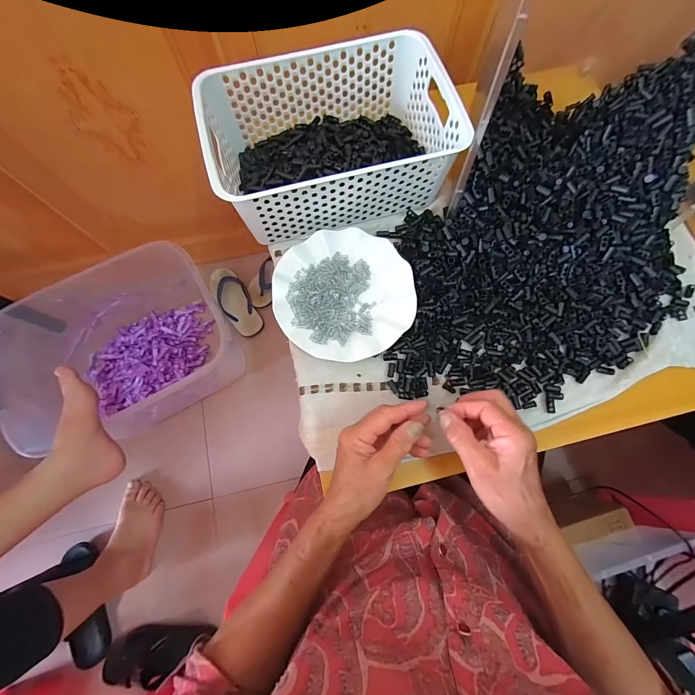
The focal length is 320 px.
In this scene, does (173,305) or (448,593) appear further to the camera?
(173,305)

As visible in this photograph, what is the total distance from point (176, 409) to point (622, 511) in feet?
3.386

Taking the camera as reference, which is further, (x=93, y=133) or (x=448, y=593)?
(x=93, y=133)

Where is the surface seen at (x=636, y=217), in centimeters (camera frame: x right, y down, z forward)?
(35.1, -15.9, 38.5)

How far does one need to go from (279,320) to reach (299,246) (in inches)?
4.34

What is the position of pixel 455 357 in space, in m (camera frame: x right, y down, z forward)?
(0.140, 0.013, 0.408)

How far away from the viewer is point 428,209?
46.0 centimetres

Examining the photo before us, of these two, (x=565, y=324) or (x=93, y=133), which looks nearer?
(x=565, y=324)

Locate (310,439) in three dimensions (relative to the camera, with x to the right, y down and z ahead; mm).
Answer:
(-47, 114, 394)

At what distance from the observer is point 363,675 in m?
0.219

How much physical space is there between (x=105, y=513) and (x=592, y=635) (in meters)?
1.046

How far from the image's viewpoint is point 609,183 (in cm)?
38.7

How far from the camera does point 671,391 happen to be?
0.494 m

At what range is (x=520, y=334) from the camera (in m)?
0.413

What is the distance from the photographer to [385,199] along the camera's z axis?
0.426 m

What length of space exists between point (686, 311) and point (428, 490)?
42.8 centimetres

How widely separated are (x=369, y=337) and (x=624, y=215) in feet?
1.134

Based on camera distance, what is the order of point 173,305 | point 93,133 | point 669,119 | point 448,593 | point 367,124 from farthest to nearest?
point 173,305 > point 93,133 > point 367,124 > point 669,119 > point 448,593

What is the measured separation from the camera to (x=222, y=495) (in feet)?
2.775

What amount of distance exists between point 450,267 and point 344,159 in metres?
0.201

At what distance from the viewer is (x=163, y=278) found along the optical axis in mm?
933

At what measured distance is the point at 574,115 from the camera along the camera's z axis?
0.424 m

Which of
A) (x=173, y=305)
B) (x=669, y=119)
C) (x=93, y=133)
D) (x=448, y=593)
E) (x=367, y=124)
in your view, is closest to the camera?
(x=448, y=593)
